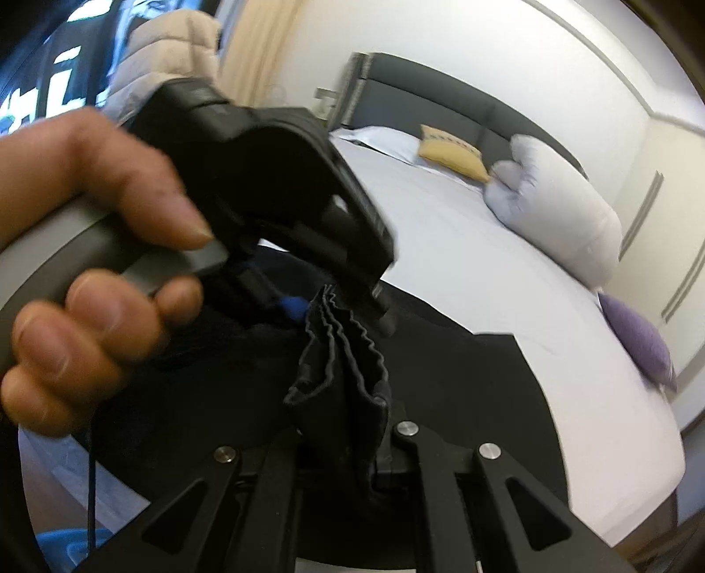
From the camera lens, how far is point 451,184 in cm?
112.5

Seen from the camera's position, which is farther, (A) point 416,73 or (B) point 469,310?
(A) point 416,73

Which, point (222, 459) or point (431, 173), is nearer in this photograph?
point (222, 459)

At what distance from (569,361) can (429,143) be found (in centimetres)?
129.9

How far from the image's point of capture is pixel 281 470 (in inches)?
2.47

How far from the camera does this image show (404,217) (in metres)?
0.531

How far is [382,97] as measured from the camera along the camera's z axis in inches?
55.09

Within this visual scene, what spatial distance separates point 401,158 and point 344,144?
31.4 cm

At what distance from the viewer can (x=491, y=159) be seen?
1.510 metres

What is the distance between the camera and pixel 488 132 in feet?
4.624

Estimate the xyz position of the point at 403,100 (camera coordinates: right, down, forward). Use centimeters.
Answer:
(33.0, -131.8, 138.5)

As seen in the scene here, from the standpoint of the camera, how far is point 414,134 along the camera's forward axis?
1.492 meters

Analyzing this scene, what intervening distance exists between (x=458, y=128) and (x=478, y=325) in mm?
1707

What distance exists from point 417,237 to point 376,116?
58.63 inches

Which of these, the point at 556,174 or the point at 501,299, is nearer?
the point at 501,299

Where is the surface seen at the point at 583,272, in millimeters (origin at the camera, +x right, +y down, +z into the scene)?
(937, -122, 799)

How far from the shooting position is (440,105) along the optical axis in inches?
53.64

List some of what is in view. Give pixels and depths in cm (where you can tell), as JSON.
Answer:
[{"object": "purple cushion", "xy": [635, 340]}, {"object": "large grey pillow", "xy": [560, 207], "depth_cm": 72.4}, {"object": "yellow cushion", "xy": [450, 152], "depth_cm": 119.2}, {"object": "dark headboard", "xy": [441, 102], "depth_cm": 134.8}, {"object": "bunched leg hems", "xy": [344, 375]}, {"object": "pants", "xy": [485, 375]}]
